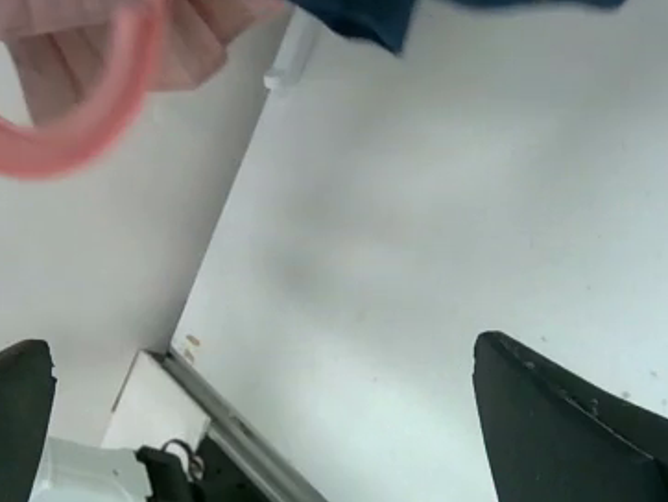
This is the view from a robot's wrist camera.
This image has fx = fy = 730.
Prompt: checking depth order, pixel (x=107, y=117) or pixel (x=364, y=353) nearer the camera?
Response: Closer: pixel (x=107, y=117)

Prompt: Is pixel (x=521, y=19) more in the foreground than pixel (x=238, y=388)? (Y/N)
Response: Y

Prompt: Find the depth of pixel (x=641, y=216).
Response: I'd estimate 50.0 cm.

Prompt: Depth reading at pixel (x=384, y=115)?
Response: I'd estimate 71.0 cm.

